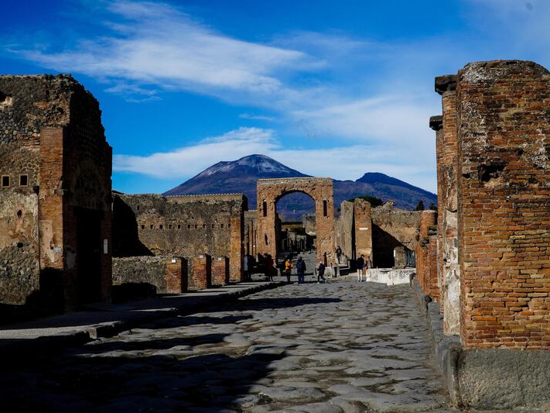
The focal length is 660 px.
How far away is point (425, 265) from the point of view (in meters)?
14.0

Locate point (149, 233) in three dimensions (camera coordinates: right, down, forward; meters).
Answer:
(-6.76, 1.46, 35.63)

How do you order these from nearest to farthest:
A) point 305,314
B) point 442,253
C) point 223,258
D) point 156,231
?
1. point 442,253
2. point 305,314
3. point 223,258
4. point 156,231

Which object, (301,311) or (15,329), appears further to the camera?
(301,311)

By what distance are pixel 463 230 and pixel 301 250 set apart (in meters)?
65.9

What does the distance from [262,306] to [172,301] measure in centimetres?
208

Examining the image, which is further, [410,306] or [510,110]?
[410,306]

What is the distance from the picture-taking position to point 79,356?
777 cm

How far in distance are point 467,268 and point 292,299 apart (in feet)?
38.0

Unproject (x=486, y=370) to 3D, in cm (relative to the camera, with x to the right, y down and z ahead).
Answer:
(159, 123, 492)

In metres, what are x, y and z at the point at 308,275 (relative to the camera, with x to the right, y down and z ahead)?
(1.57, 3.24, 30.95)

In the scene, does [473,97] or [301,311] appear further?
[301,311]

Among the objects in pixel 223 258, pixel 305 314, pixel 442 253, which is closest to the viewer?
pixel 442 253

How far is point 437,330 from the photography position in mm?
7842

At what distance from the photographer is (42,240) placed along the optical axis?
1239 centimetres

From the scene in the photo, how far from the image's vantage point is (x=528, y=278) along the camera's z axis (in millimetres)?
4998

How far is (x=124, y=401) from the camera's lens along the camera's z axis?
17.3ft

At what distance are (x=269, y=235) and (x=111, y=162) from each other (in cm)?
2083

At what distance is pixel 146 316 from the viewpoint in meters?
11.3

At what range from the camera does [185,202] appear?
118 ft

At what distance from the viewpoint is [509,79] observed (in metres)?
5.14

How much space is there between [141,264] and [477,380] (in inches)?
662

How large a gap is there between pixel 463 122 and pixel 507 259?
112 centimetres
